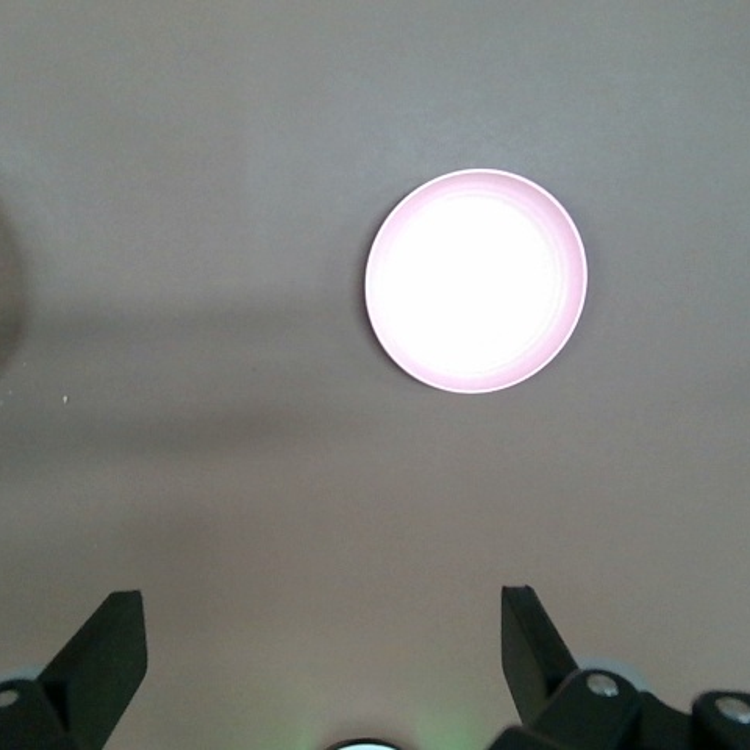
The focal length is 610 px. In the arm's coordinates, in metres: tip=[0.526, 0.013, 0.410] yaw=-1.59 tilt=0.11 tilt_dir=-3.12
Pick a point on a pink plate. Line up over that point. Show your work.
Pink plate: at (477, 282)
Spot straight below the gripper: (344, 340)
Error right in the picture ≈ 0.122 m
Error up in the picture ≈ 0.053 m
Picture right, in the arm's axes = (cos(yaw), sin(yaw)) = (cos(-1.59), sin(-1.59)) = (-0.019, -1.000)
Picture up, in the arm's axes = (-sin(yaw), cos(yaw)) = (1.000, -0.019)
Move = error right × picture right + error up × picture up = 0.122 × (-0.019, -1.000) + 0.053 × (1.000, -0.019) = (0.051, -0.123) m
Goal = tip + move = (0.526, 0.013) + (0.051, -0.123) = (0.577, -0.110) m
Length of the move = √(0.051² + (-0.123)²) = 0.133 m
Lined up to begin with (within 0.02 m)? 0.133 ≥ 0.02, so no
